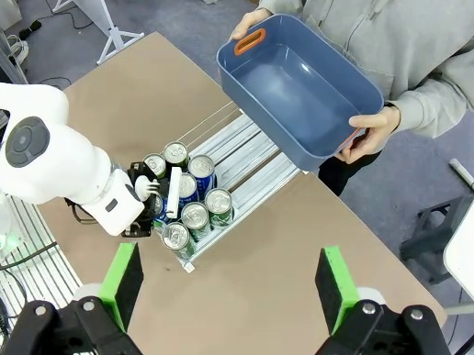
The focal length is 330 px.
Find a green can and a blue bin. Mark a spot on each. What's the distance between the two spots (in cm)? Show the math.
Green can: pixel (218, 200), depth ≈ 62.2 cm
Blue bin: pixel (301, 92), depth ≈ 65.6 cm
Gap across the image ≈ 27.5 cm
Depth gap = 65.6 - 62.2 = 3.4 cm
Straight-line distance = √(gap across the image² + depth gap²) = √(27.5² + 3.4²) = 27.7 cm
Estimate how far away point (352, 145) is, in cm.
58.7
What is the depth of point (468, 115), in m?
1.910
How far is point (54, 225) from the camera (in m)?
0.750
